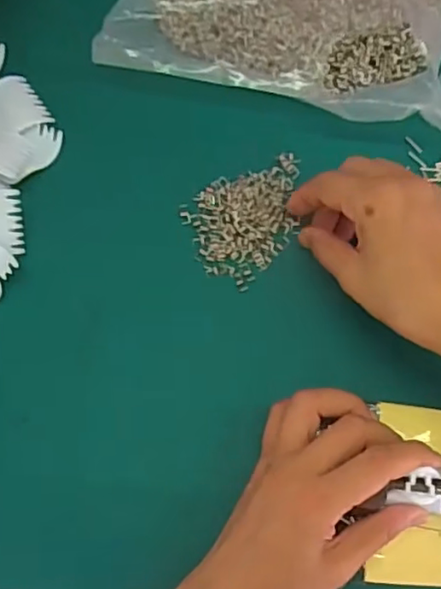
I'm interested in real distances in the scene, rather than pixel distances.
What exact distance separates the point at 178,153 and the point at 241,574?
11.32 inches

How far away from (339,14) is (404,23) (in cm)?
4.5

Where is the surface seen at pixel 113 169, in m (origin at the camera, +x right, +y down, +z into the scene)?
(-0.070, -0.081, 0.437)

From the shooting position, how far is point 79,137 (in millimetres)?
439

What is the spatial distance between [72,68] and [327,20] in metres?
0.177

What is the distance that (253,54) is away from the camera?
1.428 feet

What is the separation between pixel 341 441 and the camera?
1.013ft

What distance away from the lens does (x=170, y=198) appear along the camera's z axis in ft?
1.447

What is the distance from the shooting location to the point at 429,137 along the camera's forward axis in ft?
1.391

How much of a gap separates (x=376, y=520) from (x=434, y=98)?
10.32 inches

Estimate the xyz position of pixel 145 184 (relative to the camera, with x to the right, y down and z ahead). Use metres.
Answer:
(-0.049, -0.072, 0.440)

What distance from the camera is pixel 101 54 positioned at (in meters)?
0.415

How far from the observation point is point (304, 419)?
0.321 metres

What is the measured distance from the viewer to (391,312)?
32.3 centimetres

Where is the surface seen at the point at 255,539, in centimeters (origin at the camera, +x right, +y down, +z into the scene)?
(1.9, 12.9, 29.7)

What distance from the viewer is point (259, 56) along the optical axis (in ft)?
1.427
